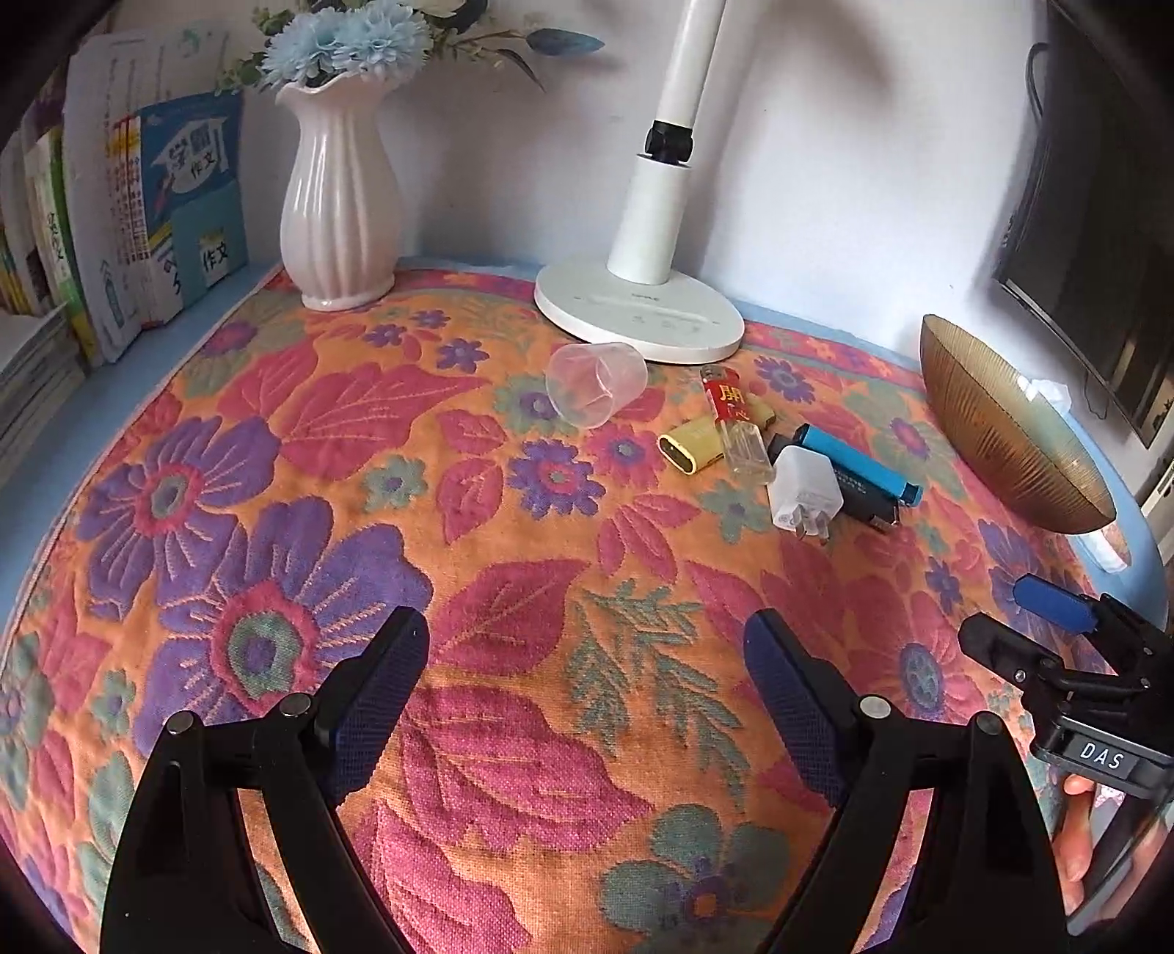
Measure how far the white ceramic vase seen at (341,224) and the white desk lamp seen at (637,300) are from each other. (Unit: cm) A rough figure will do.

21

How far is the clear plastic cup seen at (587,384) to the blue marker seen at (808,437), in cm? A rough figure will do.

12

